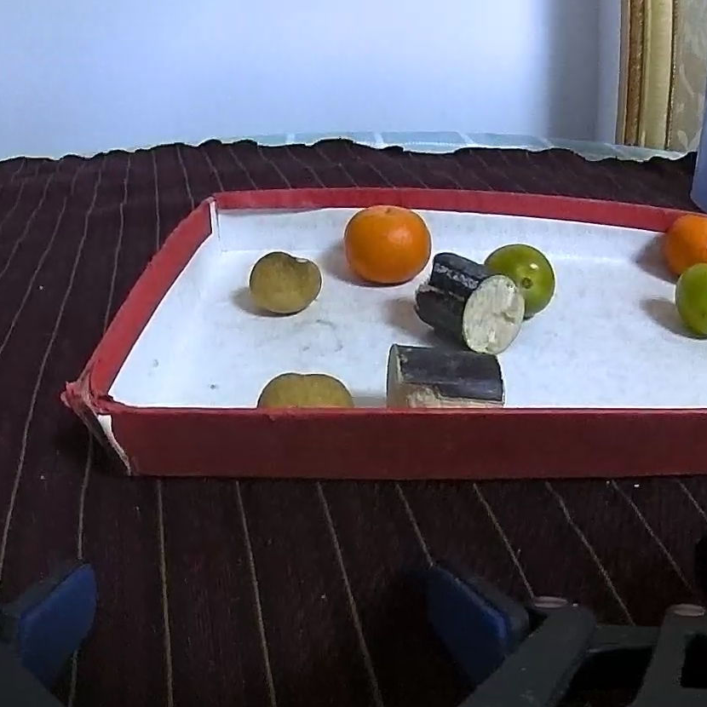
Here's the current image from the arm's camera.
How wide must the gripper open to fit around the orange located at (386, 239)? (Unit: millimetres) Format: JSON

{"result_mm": 41}

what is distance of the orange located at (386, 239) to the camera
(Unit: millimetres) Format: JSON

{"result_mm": 280}

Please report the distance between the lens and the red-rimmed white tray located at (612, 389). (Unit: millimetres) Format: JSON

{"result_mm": 217}

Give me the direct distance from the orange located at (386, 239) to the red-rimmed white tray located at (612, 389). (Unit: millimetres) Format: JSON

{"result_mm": 122}

